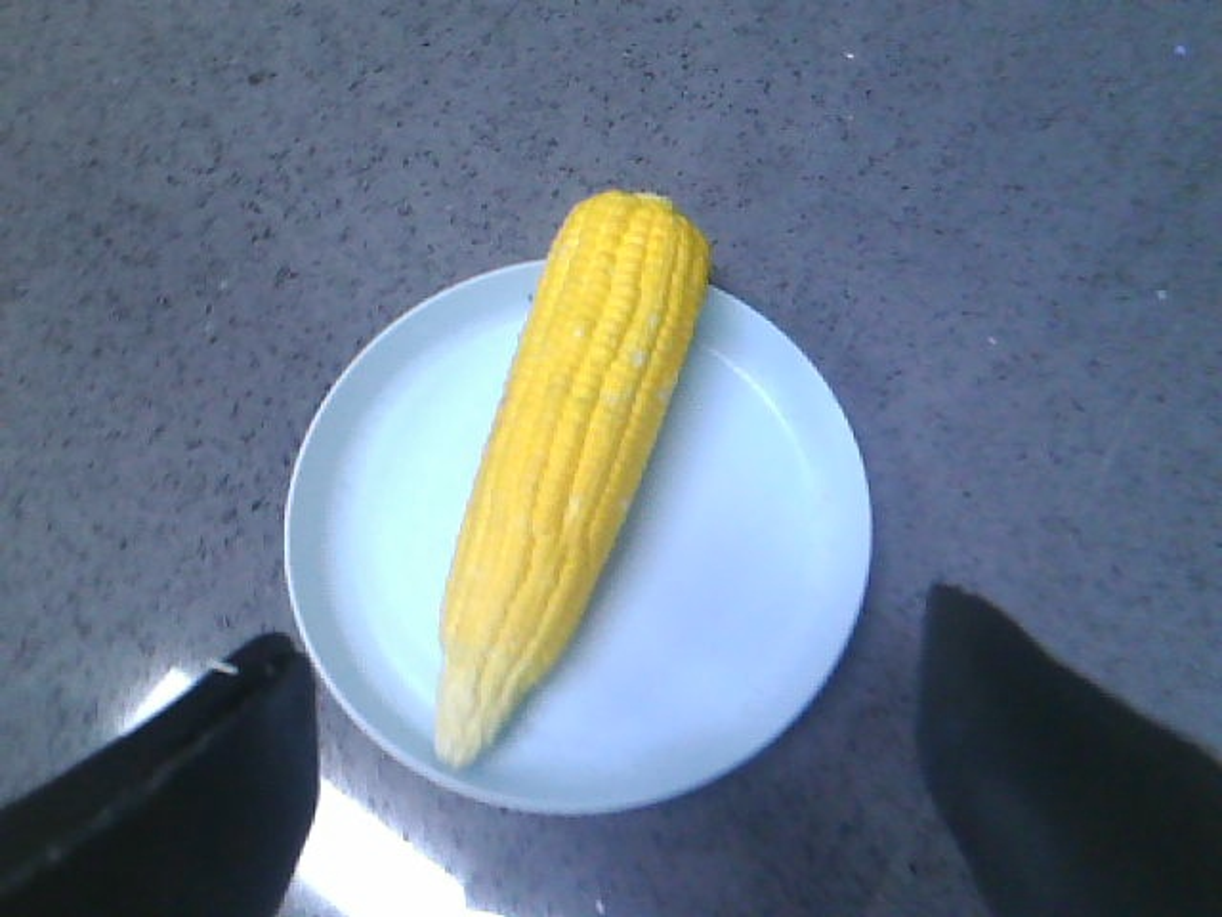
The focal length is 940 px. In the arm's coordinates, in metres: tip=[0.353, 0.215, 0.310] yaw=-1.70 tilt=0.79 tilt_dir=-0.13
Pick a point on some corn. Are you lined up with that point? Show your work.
Corn: at (608, 329)
Spot straight below the gripper: (633, 794)
Error right in the image ≈ -0.004 m
Error up in the image ≈ 0.124 m
Image right, in the arm's axes = (cos(yaw), sin(yaw)) = (cos(-1.70), sin(-1.70)) = (-0.129, -0.992)
Image up, in the arm's axes = (-sin(yaw), cos(yaw)) = (0.992, -0.129)
Move = error right × image right + error up × image up = -0.004 × (-0.129, -0.992) + 0.124 × (0.992, -0.129) = (0.124, -0.012) m
Target = tip + move = (0.353, 0.215) + (0.124, -0.012) = (0.477, 0.203) m
Length of the move = √(0.124² + (-0.012)²) = 0.125 m
Lined up (within 0.02 m)? 0.125 ≥ 0.02, so no
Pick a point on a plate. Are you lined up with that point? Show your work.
Plate: at (715, 631)
Spot straight below the gripper: (633, 794)
Error right in the image ≈ 0.027 m
Error up in the image ≈ 0.048 m
Image right, in the arm's axes = (cos(yaw), sin(yaw)) = (cos(-1.70), sin(-1.70)) = (-0.129, -0.992)
Image up, in the arm's axes = (-sin(yaw), cos(yaw)) = (0.992, -0.129)
Move = error right × image right + error up × image up = 0.027 × (-0.129, -0.992) + 0.048 × (0.992, -0.129) = (0.044, -0.033) m
Target = tip + move = (0.353, 0.215) + (0.044, -0.033) = (0.397, 0.182) m
Length of the move = √(0.044² + (-0.033)²) = 0.055 m
Lined up (within 0.02 m)? 0.055 ≥ 0.02, so no
